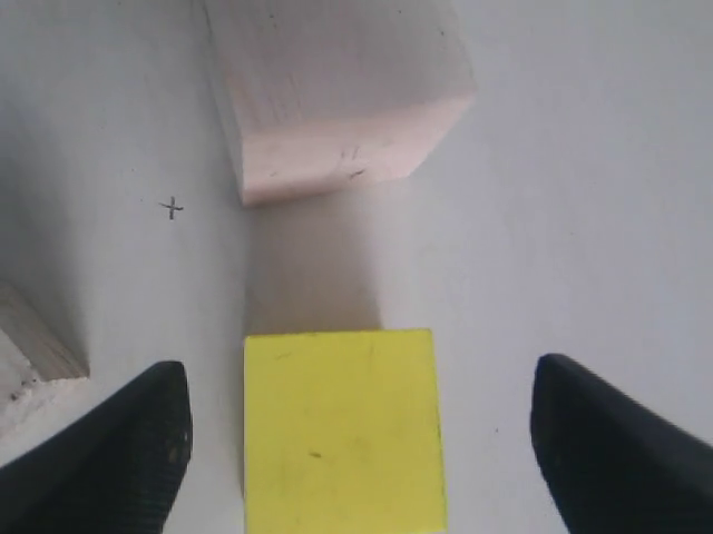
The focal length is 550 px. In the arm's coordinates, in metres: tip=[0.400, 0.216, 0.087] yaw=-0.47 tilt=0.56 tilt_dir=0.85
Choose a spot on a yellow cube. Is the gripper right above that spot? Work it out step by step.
Yellow cube: pixel (345, 456)
Going straight down, the gripper lands at: (331, 384)
Gap right in the picture ~ 0.005 m
Gap up in the picture ~ -0.021 m
Picture right, in the arm's axes = (cos(yaw), sin(yaw)) = (cos(-0.47), sin(-0.47)) = (0.892, -0.453)
Picture up, in the arm's axes = (-sin(yaw), cos(yaw)) = (0.453, 0.892)
Move = gap right * picture right + gap up * picture up = 0.005 * (0.892, -0.453) + (-0.021) * (0.453, 0.892) = (-0.005, -0.021) m
Target = tip + move = (0.400, 0.216) + (-0.005, -0.021) = (0.395, 0.195) m
Length of the move = sqrt((-0.005)**2 + (-0.021)**2) = 0.022 m
Lined up (within 0.02 m)? 0.022 >= 0.02, so no
